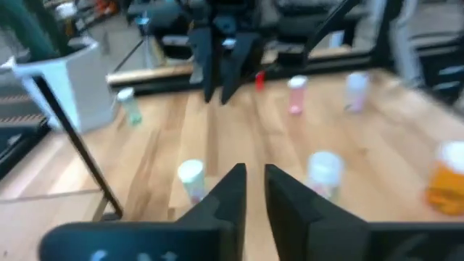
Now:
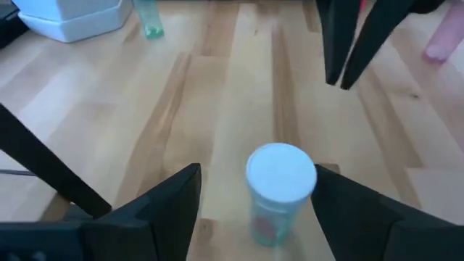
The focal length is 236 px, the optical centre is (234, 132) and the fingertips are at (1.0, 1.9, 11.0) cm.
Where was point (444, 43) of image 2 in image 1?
[298, 104]
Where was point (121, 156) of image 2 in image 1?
[124, 191]
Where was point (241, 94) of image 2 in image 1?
[188, 148]
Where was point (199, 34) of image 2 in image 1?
[164, 117]
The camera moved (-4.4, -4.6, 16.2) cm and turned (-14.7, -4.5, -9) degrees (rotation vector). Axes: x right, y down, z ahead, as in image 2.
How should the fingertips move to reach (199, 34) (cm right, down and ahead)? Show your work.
Same point in image 1: (164, 117)
Lens distortion: small
Corrected for the turn = (164, 117) rotated by (14.7, 4.5, 9) degrees = (189, 45)
Parallax in y = 45 - 34 = 11 px
Pixels from centre = 45 - 132 = -87 px
Depth = (focal length * move down - pixels from centre * move ahead) / parallax = (236 * (-4.6) - (-87) * 16.2) / 11 = (-1085.6 - (-1409.4)) / 11 = 323.8 / 11 = 29.4 cm
Right of the camera = (x - centre x) * depth / focal length = (199 - 234) * 29.4 / 236 = -4.4 cm
Down from the camera = (y - centre y) * depth / focal length = (34 - 132) * 29.4 / 236 = -12.2 cm
Offset = (right, down, depth) - fingertips = (-4.4, -12.2, 29.4) - (1.0, 1.9, 11.0) = (-5.4, -14.1, 18.4) cm
Between the fingers? no
